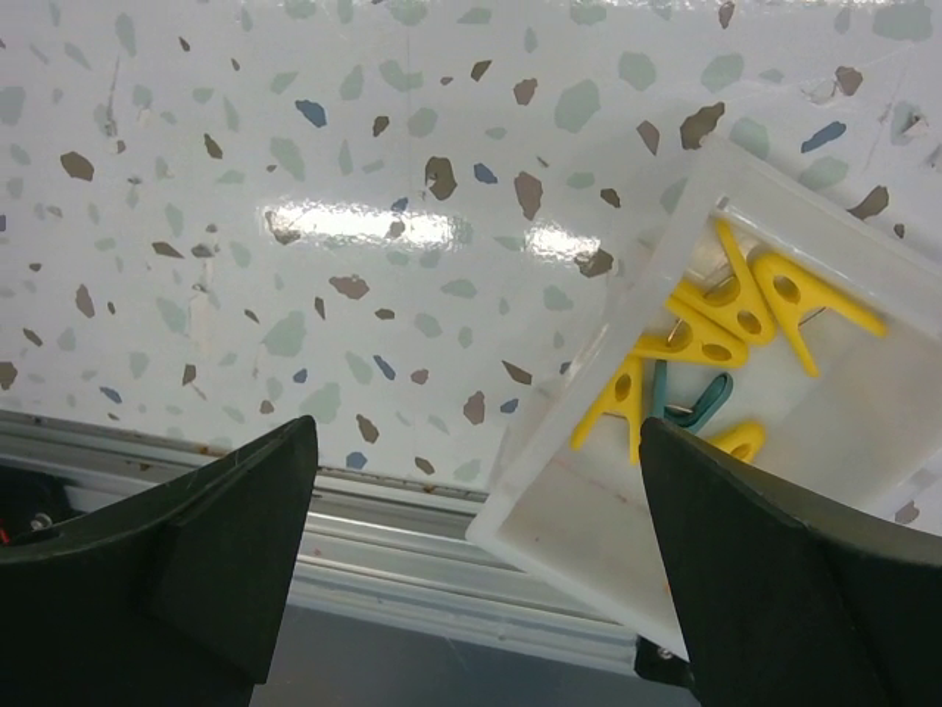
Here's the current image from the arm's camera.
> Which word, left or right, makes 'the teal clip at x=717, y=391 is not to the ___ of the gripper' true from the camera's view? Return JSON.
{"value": "left"}
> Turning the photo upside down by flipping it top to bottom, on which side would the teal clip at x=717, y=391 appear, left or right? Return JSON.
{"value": "right"}
